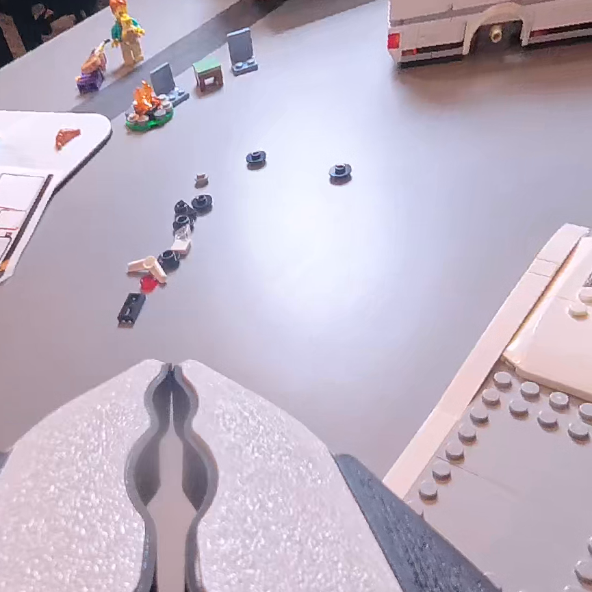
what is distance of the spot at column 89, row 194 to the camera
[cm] Somewhere near 32.1 cm.
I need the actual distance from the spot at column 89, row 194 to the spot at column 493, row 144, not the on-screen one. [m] Estimated: 0.210 m.
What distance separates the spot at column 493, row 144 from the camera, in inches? Estimated at 12.1 in.
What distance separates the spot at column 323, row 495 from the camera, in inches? About 3.4 in from the camera.
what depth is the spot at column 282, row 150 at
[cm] 32.9 cm.
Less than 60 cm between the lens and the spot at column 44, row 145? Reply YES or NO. YES
